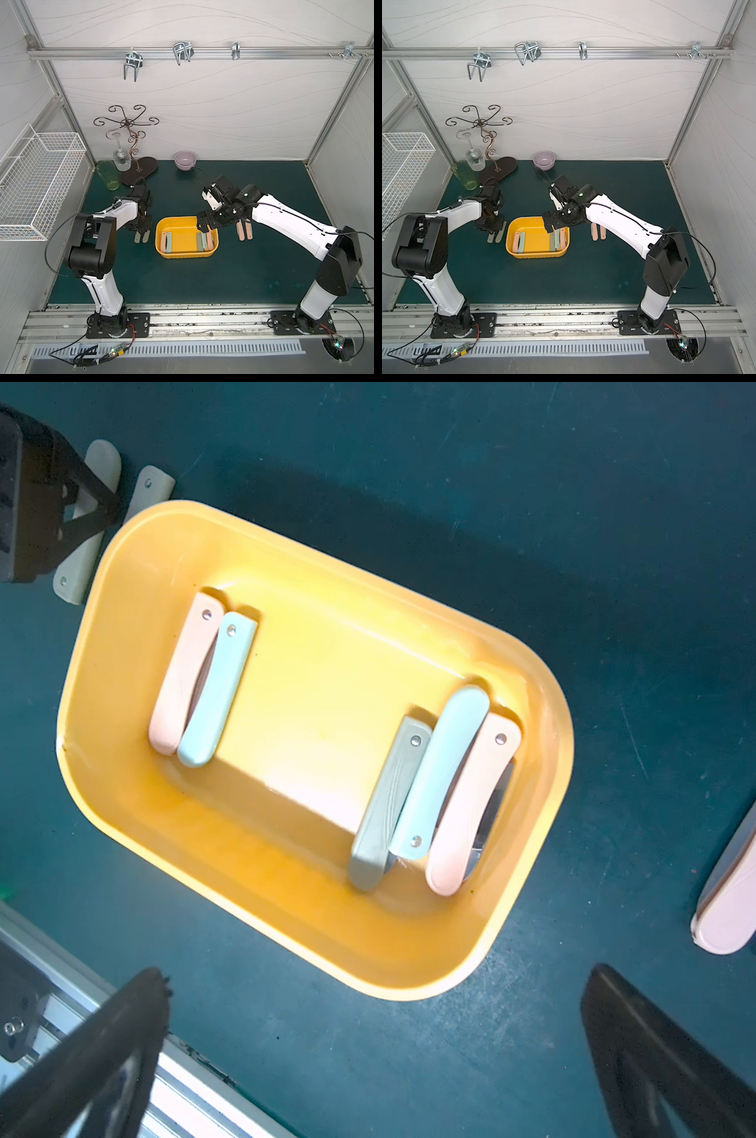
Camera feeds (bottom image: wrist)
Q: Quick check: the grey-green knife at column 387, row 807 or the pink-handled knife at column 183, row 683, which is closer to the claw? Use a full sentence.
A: Relative to the fingertips, the closer of the grey-green knife at column 387, row 807 and the pink-handled knife at column 183, row 683 is the grey-green knife.
